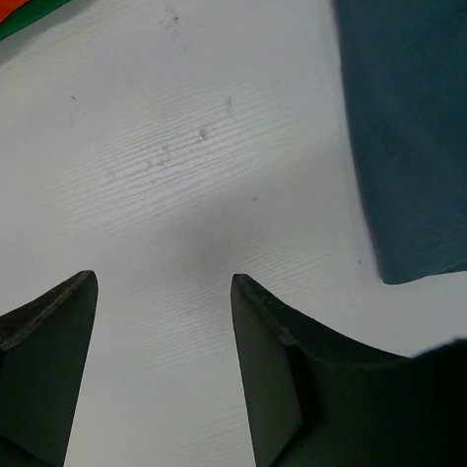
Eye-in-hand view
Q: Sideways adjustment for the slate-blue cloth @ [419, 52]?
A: Right by 17.1 centimeters
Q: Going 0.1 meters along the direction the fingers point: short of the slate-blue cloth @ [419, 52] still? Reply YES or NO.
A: YES
